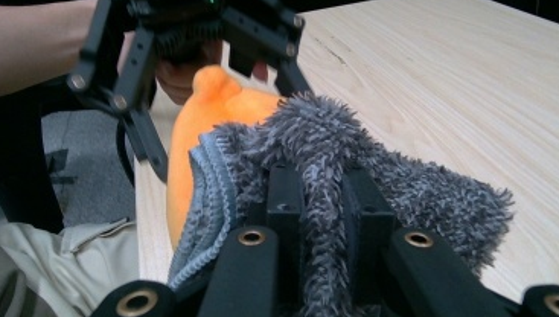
What's the depth to the point at [160, 6] (millimetres)? No need to be exact. Answer in a sentence.
Along the camera's viewing axis, the point at [160, 6] is 188 millimetres out.
What's the depth to the point at [35, 230] (millimetres)? No need to be exact. Answer in a sentence.
Along the camera's viewing axis, the point at [35, 230] is 378 millimetres out.
What's the depth to the point at [404, 95] (millimetres)? No need to be exact. Answer in a sentence.
Along the camera's viewing axis, the point at [404, 95] is 364 millimetres out.
What's the depth to the point at [93, 20] (millimetres)? No need to be exact. Answer in a sentence.
Along the camera's viewing axis, the point at [93, 20] is 184 millimetres out.
What's the depth to the point at [485, 232] (millimetres)? No need to be exact. Answer in a sentence.
Along the camera's viewing axis, the point at [485, 232] is 90 millimetres out.
